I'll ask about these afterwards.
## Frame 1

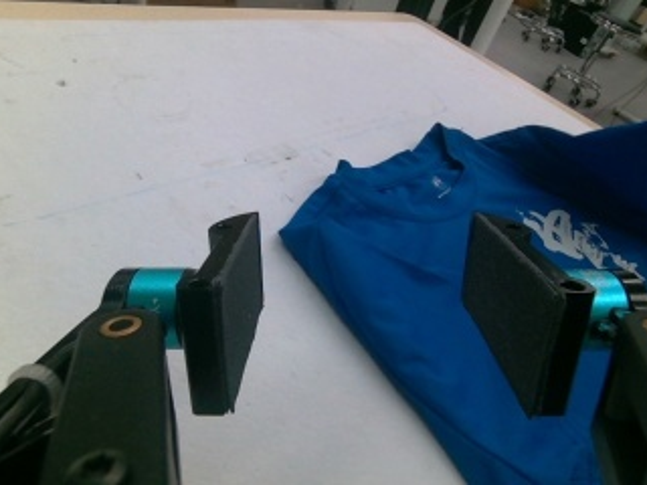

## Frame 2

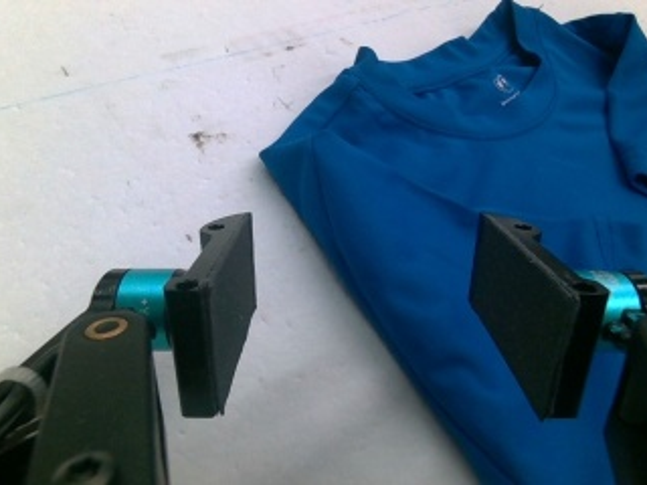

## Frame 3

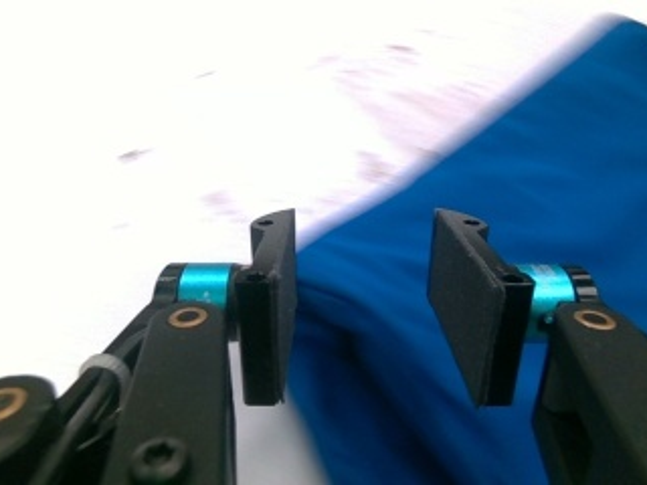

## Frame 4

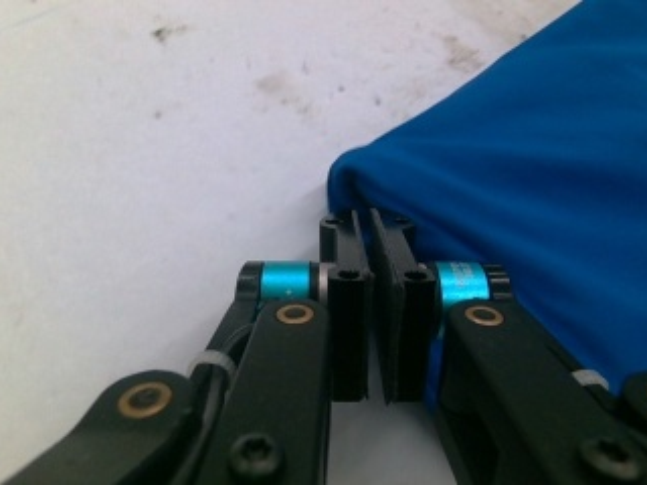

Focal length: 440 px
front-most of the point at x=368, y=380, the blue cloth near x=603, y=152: The point at x=368, y=380.
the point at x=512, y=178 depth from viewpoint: 12.1 centimeters.
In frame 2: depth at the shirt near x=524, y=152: 19.8 centimeters.
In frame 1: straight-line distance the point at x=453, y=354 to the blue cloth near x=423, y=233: 9.0 centimeters.
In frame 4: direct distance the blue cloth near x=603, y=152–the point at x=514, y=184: 3.2 centimeters.
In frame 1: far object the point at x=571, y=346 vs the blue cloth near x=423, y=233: The blue cloth near x=423, y=233.
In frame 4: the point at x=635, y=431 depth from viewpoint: 5.6 centimeters.
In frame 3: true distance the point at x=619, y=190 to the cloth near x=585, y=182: 1.6 centimeters.
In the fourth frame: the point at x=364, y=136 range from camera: 14.5 centimeters.
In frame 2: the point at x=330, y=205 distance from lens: 13.8 centimeters.
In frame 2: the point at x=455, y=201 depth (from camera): 16.2 centimeters.
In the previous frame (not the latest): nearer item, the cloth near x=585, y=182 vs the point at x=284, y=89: The cloth near x=585, y=182.
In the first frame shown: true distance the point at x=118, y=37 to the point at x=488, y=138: 31.7 centimeters.
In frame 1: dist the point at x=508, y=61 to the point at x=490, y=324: 346.2 centimeters.
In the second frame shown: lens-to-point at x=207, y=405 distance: 7.3 centimeters.
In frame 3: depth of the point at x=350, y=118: 23.8 centimeters.
